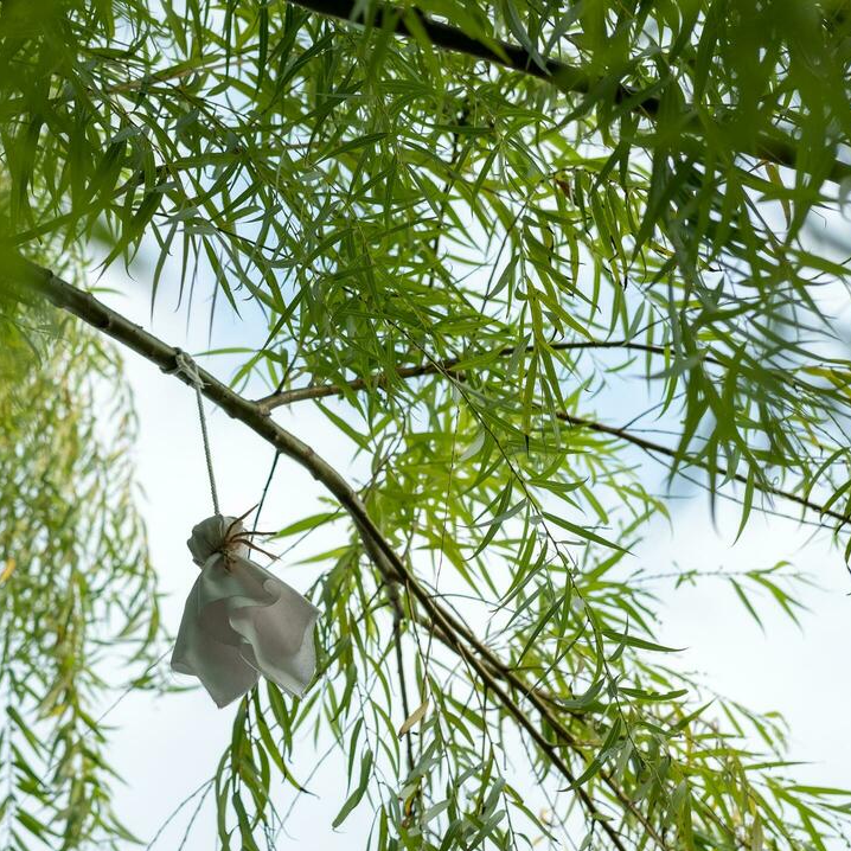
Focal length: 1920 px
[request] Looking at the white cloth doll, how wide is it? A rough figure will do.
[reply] 0.1 m
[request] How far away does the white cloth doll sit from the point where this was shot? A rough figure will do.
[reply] 1.6 m
